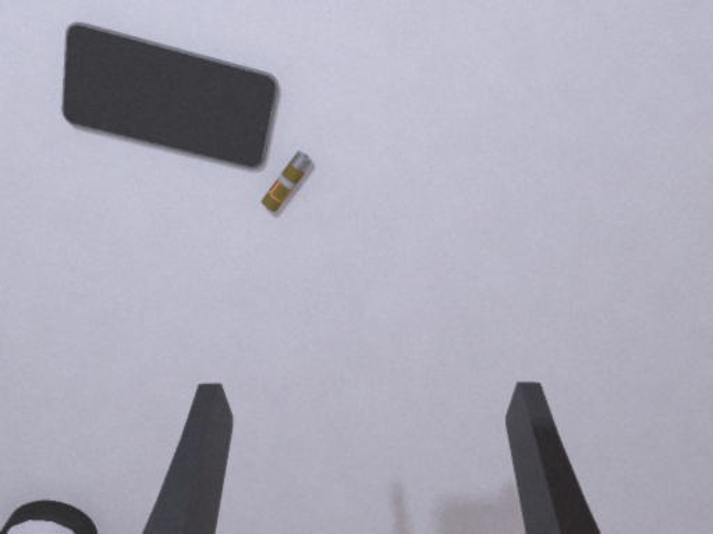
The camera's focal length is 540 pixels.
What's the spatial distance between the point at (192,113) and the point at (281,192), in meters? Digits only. 0.086
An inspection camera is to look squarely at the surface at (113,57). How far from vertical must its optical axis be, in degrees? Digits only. 0
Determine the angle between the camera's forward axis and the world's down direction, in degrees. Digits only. 23
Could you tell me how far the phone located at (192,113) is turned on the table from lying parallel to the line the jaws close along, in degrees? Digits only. 16
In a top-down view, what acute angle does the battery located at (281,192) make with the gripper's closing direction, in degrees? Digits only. 51
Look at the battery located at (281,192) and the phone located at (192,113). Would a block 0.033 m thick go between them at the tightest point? No.
